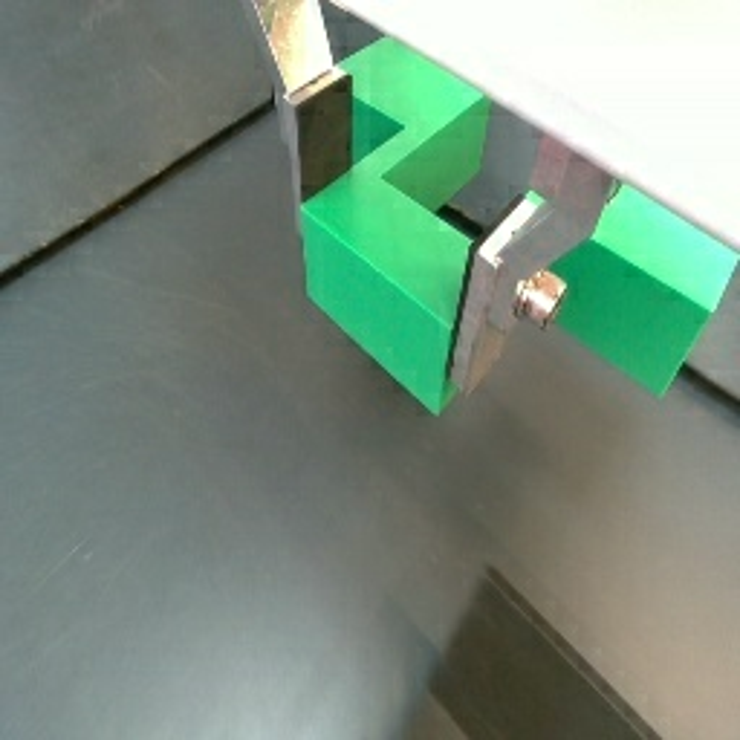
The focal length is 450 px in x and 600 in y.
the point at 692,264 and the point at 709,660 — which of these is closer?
the point at 692,264

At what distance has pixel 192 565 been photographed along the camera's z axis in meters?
0.183

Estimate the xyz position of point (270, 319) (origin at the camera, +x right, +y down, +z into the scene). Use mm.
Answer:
(-49, -22, 246)

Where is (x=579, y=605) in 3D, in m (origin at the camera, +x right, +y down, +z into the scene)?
(0.086, 0.069, 0.177)

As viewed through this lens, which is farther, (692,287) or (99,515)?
(99,515)

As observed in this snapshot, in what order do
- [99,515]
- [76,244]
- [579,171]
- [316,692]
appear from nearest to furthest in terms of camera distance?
1. [579,171]
2. [316,692]
3. [99,515]
4. [76,244]

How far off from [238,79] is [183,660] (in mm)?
292

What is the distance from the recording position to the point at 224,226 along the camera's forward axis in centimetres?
28.2

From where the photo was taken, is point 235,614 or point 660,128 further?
point 235,614

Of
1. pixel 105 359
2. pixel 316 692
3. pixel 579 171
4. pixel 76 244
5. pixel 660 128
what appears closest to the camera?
pixel 660 128

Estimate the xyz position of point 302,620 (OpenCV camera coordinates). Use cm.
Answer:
(-2.3, 7.1, 17.3)

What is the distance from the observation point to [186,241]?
276 millimetres

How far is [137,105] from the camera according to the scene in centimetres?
28.9

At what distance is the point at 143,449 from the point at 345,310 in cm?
11.2

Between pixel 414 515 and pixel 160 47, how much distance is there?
27.9cm

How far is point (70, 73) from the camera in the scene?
26.8cm

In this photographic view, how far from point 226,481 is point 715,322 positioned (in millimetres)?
241

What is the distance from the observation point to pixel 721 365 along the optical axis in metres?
0.219

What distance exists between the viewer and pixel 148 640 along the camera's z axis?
0.554ft

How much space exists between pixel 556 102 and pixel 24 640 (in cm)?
21.4

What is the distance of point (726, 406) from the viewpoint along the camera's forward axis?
0.731 feet

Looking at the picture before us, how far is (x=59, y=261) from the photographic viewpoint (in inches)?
10.51

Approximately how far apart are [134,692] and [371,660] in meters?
0.086
